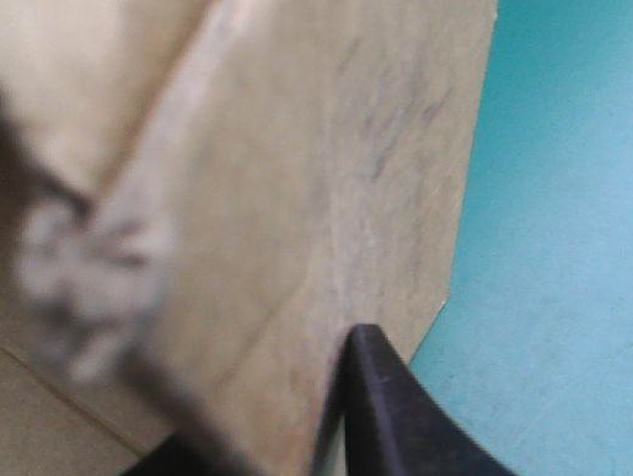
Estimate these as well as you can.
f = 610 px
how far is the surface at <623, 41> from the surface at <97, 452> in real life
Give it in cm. About 27.1 cm.
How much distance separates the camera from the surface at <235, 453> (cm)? About 7.5 cm.
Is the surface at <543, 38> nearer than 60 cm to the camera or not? Yes.
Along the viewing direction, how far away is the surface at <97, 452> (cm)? About 20.8 cm.
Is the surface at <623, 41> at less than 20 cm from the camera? No.
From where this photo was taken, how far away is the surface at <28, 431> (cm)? About 21.0 cm.
